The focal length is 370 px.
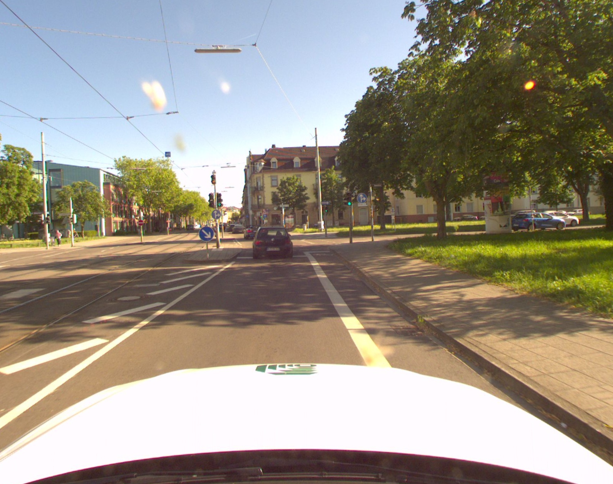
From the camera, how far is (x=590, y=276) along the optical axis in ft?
24.1

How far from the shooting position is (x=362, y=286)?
28.9 feet

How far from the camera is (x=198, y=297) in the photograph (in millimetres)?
7666

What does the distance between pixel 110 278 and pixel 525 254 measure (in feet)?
39.7

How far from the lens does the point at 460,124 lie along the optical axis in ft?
28.8

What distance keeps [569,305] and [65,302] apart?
8.99 meters

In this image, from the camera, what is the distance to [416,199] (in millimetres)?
77796

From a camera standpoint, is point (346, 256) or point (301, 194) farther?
point (301, 194)

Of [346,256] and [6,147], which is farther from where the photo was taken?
[6,147]

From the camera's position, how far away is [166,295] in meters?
7.83

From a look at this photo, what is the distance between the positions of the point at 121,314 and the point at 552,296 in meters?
7.08

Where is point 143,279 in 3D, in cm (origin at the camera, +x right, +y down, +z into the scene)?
(-467, 104, 1039)

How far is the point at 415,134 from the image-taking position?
11.1 m

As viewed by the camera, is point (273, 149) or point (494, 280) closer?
point (494, 280)

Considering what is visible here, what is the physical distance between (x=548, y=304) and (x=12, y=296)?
10.8 meters

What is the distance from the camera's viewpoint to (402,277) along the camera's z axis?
30.6ft

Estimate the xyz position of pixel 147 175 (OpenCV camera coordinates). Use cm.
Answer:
(-3358, -1385, 7542)

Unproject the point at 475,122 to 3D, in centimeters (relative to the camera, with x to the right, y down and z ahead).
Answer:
(364, -259, 831)

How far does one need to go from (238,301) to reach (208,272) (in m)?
4.42

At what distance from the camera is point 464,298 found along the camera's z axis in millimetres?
6769

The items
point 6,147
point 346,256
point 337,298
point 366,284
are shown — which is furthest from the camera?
point 6,147

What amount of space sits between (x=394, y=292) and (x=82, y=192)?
6177 cm

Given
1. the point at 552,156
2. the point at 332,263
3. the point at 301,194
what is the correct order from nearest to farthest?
1. the point at 552,156
2. the point at 332,263
3. the point at 301,194
